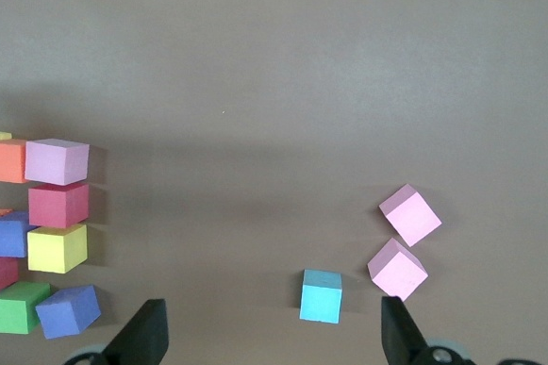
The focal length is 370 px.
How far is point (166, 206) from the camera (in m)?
0.612
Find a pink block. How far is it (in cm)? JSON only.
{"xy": [406, 210], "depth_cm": 53.3}
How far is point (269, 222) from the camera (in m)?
0.606
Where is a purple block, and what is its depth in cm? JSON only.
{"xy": [57, 162], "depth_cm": 54.8}
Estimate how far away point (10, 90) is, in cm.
59.4
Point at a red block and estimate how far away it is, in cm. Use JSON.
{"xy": [57, 206], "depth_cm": 55.9}
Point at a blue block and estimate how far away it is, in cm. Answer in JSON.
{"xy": [321, 290], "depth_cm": 56.4}
